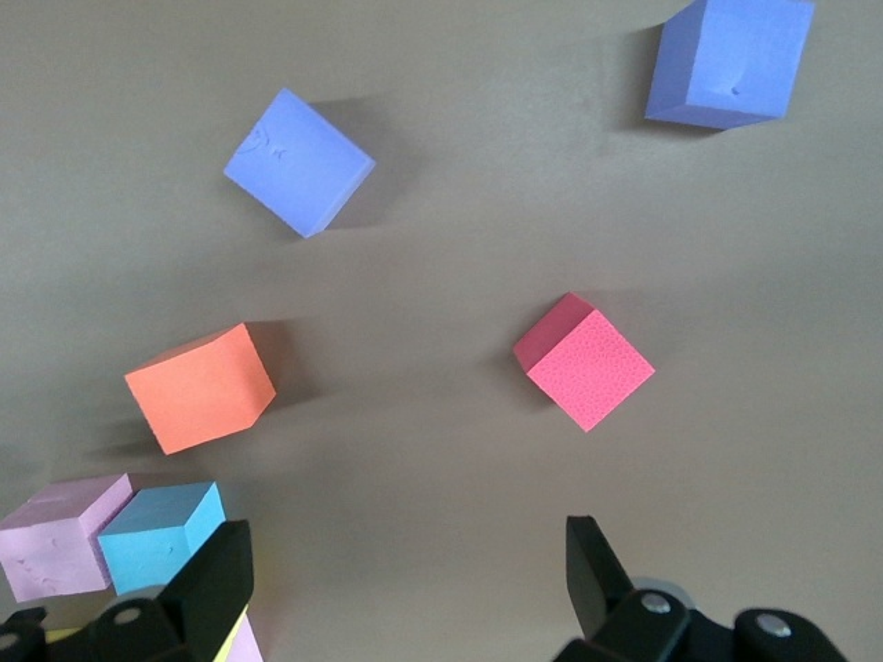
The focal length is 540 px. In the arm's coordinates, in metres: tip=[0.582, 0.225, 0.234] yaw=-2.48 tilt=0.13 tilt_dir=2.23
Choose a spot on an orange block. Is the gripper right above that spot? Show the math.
Orange block: at (203, 392)
Where the gripper would land: (426, 334)
Error right in the picture ≈ -0.141 m
Error up in the picture ≈ -0.022 m
Picture right, in the arm's axes = (cos(yaw), sin(yaw)) = (cos(-2.48), sin(-2.48)) = (-0.789, -0.614)
Picture up, in the arm's axes = (-sin(yaw), cos(yaw)) = (0.614, -0.789)
Move = error right × picture right + error up × picture up = -0.141 × (-0.789, -0.614) + (-0.022) × (0.614, -0.789) = (0.098, 0.104) m
Goal = tip + move = (0.582, 0.225) + (0.098, 0.104) = (0.680, 0.329) m
Length of the move = √(0.098² + 0.104²) = 0.143 m
Lined up (within 0.02 m)? 0.143 ≥ 0.02, so no
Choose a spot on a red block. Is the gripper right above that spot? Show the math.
Red block: at (574, 355)
Where the gripper would land: (426, 334)
Error right in the picture ≈ 0.095 m
Error up in the picture ≈ 0.000 m
Picture right, in the arm's axes = (cos(yaw), sin(yaw)) = (cos(-2.48), sin(-2.48)) = (-0.789, -0.614)
Picture up, in the arm's axes = (-sin(yaw), cos(yaw)) = (0.614, -0.789)
Move = error right × picture right + error up × picture up = 0.095 × (-0.789, -0.614) + 0.000 × (0.614, -0.789) = (-0.075, -0.058) m
Goal = tip + move = (0.582, 0.225) + (-0.075, -0.058) = (0.507, 0.167) m
Length of the move = √((-0.075)² + (-0.058)²) = 0.095 m
Lined up (within 0.02 m)? 0.095 ≥ 0.02, so no
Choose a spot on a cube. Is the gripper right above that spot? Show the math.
Cube: at (727, 61)
Where the gripper would land: (426, 334)
Error right in the picture ≈ 0.173 m
Error up in the picture ≈ 0.172 m
Picture right, in the arm's axes = (cos(yaw), sin(yaw)) = (cos(-2.48), sin(-2.48)) = (-0.789, -0.614)
Picture up, in the arm's axes = (-sin(yaw), cos(yaw)) = (0.614, -0.789)
Move = error right × picture right + error up × picture up = 0.173 × (-0.789, -0.614) + 0.172 × (0.614, -0.789) = (-0.031, -0.242) m
Goal = tip + move = (0.582, 0.225) + (-0.031, -0.242) = (0.551, -0.017) m
Length of the move = √((-0.031)² + (-0.242)²) = 0.244 m
Lined up (within 0.02 m)? 0.244 ≥ 0.02, so no
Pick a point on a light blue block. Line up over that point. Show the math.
Light blue block: at (167, 523)
Where the gripper would land: (426, 334)
Error right in the picture ≈ -0.183 m
Error up in the picture ≈ -0.123 m
Picture right, in the arm's axes = (cos(yaw), sin(yaw)) = (cos(-2.48), sin(-2.48)) = (-0.789, -0.614)
Picture up, in the arm's axes = (-sin(yaw), cos(yaw)) = (0.614, -0.789)
Move = error right × picture right + error up × picture up = -0.183 × (-0.789, -0.614) + (-0.123) × (0.614, -0.789) = (0.069, 0.209) m
Goal = tip + move = (0.582, 0.225) + (0.069, 0.209) = (0.651, 0.434) m
Length of the move = √(0.069² + 0.209²) = 0.220 m
Lined up already (within 0.02 m)? 0.220 ≥ 0.02, so no
